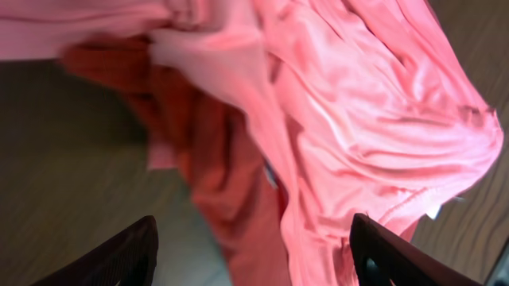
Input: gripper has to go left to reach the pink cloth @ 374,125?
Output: No.
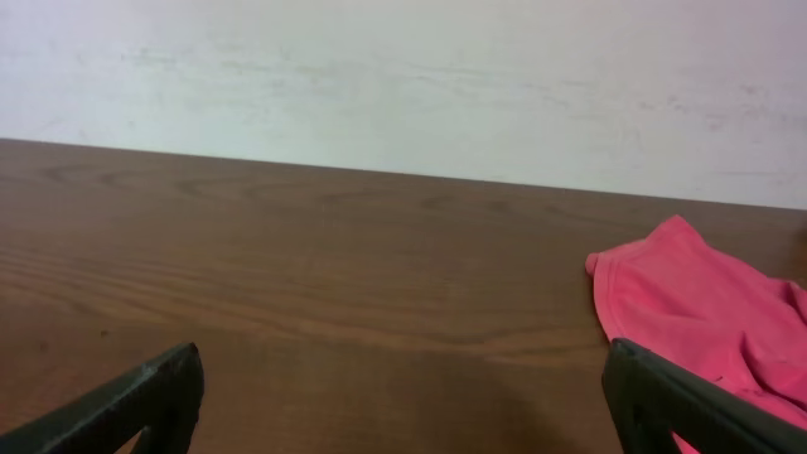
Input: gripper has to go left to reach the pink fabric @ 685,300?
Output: No.
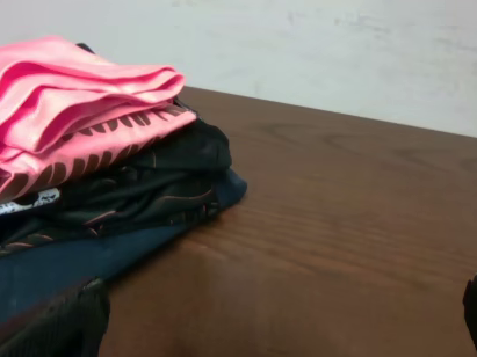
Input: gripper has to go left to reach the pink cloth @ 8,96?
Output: Yes.
